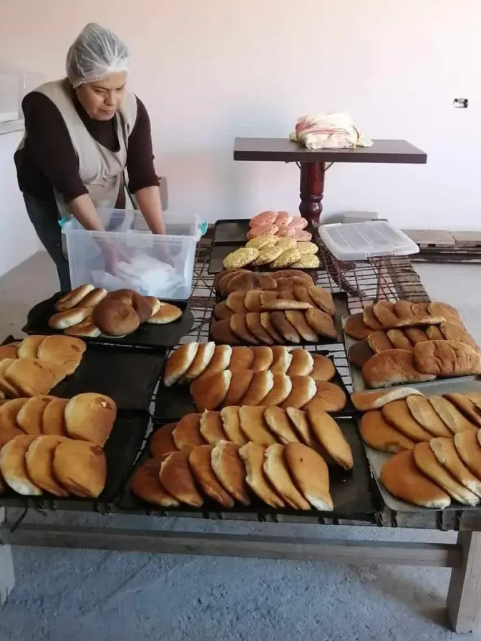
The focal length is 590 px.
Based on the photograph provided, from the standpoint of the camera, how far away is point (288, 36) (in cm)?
422

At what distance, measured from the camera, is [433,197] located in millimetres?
4594

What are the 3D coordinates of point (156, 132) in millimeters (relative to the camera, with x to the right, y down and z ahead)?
(-654, -1462, 4537)

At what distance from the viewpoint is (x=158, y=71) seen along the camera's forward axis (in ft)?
14.3

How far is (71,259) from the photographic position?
2.14m

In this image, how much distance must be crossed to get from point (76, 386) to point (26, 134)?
3.63 feet

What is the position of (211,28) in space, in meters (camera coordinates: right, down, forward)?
(-0.21, -2.12, 4.22)

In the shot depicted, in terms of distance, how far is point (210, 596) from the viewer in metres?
1.70

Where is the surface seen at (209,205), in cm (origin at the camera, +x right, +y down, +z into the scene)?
(-25, -92, 471)

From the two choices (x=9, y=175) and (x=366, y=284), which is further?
(x=9, y=175)

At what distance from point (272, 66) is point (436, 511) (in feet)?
12.7

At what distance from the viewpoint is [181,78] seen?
14.4ft

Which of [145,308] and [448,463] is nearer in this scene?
[448,463]

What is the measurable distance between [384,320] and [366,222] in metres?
1.10

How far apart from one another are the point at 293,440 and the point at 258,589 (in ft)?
2.15

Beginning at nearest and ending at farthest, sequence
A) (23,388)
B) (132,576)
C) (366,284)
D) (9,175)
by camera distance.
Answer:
(23,388), (132,576), (366,284), (9,175)

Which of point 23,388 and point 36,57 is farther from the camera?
point 36,57

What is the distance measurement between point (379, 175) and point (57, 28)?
8.70ft

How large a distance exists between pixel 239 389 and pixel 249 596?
2.15 ft

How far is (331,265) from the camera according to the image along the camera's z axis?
249cm

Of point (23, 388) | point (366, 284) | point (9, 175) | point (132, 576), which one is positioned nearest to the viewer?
point (23, 388)

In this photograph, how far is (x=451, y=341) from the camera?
1624mm

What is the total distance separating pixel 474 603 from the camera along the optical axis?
154 centimetres
